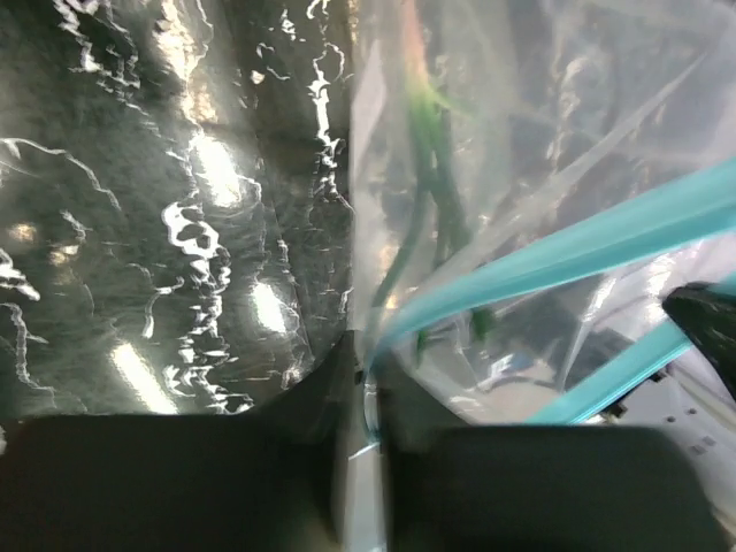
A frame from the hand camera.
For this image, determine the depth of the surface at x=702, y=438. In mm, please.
365 millimeters from the camera.
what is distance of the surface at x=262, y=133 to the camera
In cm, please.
I'd say 25.5 centimeters.
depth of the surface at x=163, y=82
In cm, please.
Roughly 21.7 centimeters.
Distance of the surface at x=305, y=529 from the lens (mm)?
44 millimeters.
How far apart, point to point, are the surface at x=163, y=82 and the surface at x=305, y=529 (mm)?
It comes to 231 millimeters.
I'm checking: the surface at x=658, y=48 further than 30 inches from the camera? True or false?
False.
